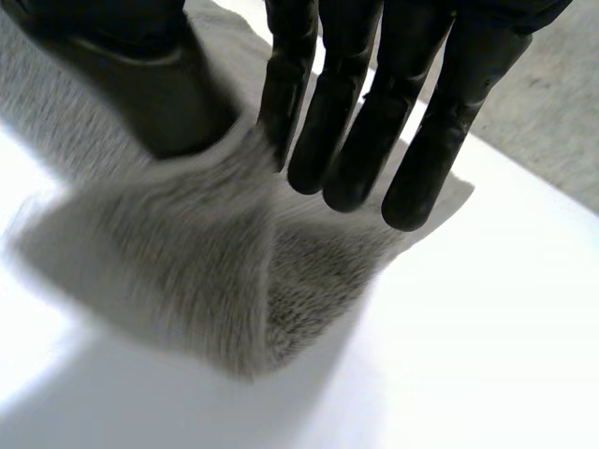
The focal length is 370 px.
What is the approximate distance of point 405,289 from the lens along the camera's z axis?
30.7 centimetres

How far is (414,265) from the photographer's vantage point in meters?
0.328

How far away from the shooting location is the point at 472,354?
294 millimetres

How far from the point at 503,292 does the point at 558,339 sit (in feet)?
0.207

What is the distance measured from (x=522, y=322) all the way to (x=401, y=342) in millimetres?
148

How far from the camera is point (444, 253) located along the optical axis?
0.355 meters

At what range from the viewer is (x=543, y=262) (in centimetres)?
41.5

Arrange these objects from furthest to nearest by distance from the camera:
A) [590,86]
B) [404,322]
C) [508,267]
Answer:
[590,86] > [508,267] > [404,322]

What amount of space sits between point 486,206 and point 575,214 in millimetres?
205

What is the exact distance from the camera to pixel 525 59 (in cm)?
53.1

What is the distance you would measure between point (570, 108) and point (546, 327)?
1.192ft

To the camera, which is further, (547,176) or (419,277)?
(547,176)

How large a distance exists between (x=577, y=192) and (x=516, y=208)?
0.194 m

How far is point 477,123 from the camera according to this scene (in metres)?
0.595

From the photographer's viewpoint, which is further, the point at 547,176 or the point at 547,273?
the point at 547,176

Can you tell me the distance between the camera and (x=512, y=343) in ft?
1.043

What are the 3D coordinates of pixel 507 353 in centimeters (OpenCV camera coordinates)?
(17.9, 11.2, 31.0)

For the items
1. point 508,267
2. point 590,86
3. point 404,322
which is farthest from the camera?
point 590,86

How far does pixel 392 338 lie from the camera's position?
27.2cm

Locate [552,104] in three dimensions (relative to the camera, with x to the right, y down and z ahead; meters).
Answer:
(0.379, -0.173, 0.540)

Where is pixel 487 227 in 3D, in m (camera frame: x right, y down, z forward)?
(0.214, 0.007, 0.412)

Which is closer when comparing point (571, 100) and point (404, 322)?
point (404, 322)

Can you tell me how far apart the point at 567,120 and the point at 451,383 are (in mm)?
477
